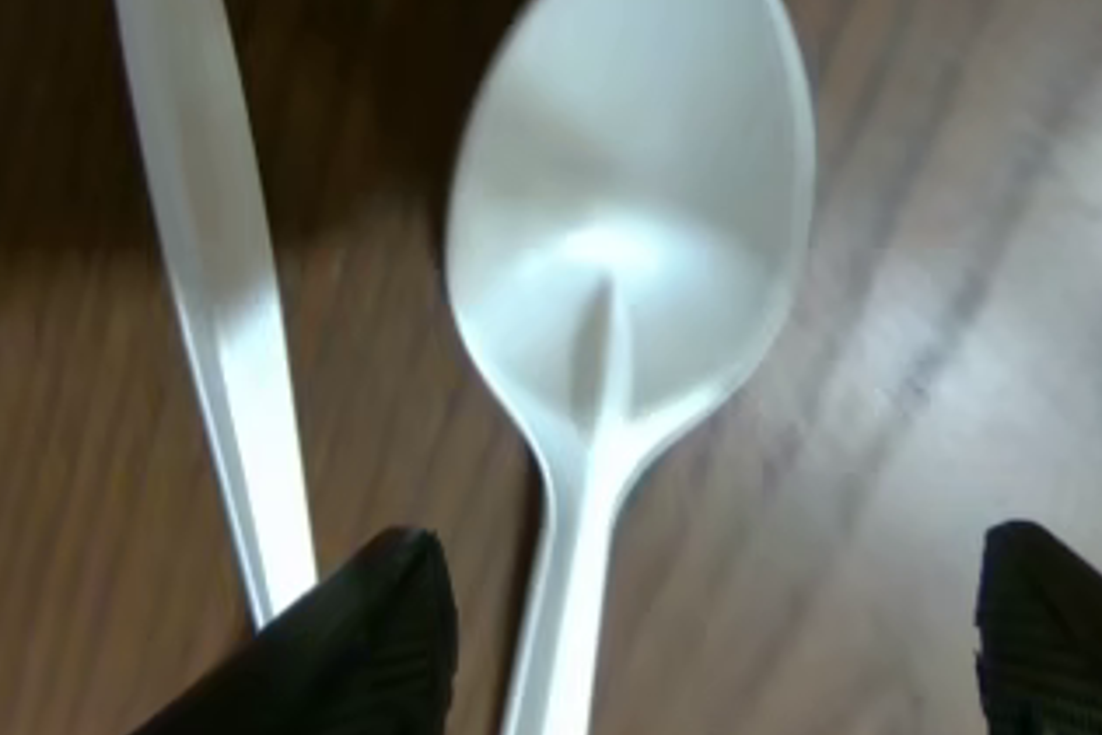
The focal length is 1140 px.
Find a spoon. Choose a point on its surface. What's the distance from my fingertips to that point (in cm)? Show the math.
Where the fingertips would meet: at (694, 618), depth ~ 9.5 cm
Spoon: at (190, 106), depth ~ 12.3 cm
Forward = object depth - fingertip depth = 12.3 - 9.5 = 2.8 cm
Right of the fingertips ~ -5.5 cm
Down from the fingertips ~ -4.5 cm
Distance = sqrt(forward**2 + right**2 + down**2) = sqrt(2.8**2 + (-5.5)**2 + (-4.5)**2) = 7.6 cm
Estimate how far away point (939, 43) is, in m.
0.13
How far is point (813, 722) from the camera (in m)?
0.16
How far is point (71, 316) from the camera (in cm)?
12.9
